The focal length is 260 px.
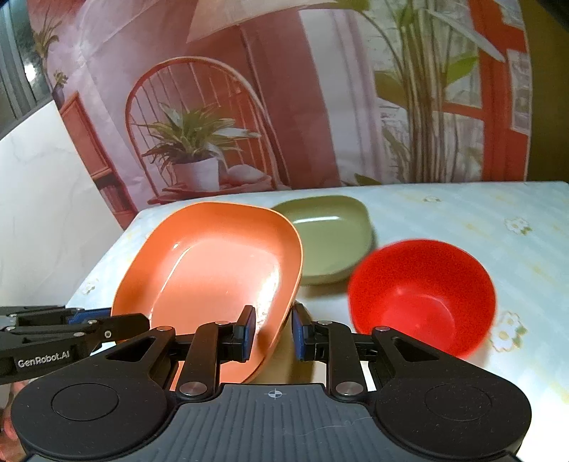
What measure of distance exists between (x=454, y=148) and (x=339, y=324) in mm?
439

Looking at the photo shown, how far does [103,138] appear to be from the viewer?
634 mm

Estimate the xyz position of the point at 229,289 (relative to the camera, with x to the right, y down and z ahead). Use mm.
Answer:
(-28, 26, 170)

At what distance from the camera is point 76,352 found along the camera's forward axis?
0.11 metres

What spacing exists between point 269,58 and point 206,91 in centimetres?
15.3

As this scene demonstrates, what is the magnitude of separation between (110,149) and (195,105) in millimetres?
367

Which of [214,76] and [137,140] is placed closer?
[214,76]

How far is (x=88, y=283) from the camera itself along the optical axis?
43.6cm

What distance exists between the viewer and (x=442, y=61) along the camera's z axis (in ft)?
0.89

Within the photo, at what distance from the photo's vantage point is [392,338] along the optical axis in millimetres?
80

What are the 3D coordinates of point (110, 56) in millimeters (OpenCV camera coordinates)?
(-401, -475, 435)

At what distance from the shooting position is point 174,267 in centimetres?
19.1

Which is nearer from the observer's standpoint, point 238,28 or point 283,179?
point 238,28

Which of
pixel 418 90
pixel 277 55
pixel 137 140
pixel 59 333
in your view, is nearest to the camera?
pixel 59 333

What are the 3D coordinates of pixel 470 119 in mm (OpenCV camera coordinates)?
(330, -214, 310)

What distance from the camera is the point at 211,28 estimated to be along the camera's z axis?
355 mm

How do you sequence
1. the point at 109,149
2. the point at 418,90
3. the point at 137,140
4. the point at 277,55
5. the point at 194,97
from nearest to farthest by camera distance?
the point at 418,90
the point at 277,55
the point at 194,97
the point at 137,140
the point at 109,149

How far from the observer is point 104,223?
979 mm

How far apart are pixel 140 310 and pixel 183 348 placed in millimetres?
109

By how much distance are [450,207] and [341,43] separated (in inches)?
11.99

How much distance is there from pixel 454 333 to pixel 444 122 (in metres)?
0.35

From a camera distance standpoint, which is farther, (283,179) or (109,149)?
(109,149)

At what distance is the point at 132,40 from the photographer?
396 millimetres
